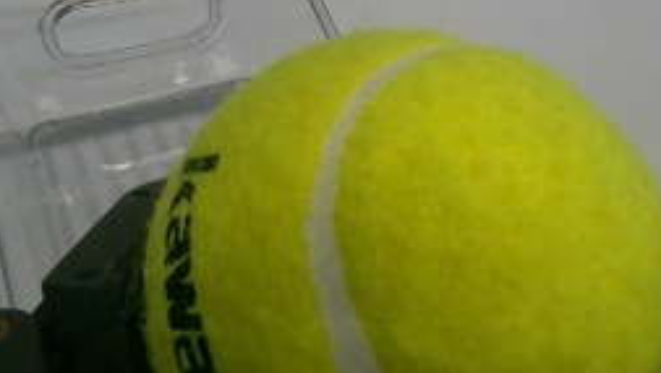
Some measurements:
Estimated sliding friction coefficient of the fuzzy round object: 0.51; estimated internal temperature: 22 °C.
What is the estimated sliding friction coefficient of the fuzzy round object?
0.51
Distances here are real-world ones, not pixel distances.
I want to know how far the point at x=270, y=37 is from the point at x=19, y=220. No need to be exact. Tell me briefly.
About 129 millimeters apart.
how about the point at x=646, y=92, is it farther than 500 millimeters from the camera
no
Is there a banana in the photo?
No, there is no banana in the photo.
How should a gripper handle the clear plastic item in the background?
Hold it gently, because thin clear plastic can bend or crack if squeezed too hard.
what is distance of the point @ x=35, y=63 to the camera
No need to be exact. Tell me briefly.
Close to 206 millimeters.
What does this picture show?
A close-up of a yellow-green tennis ball with dark lettering, beside a dark mechanical part and in front of a clear plastic item.
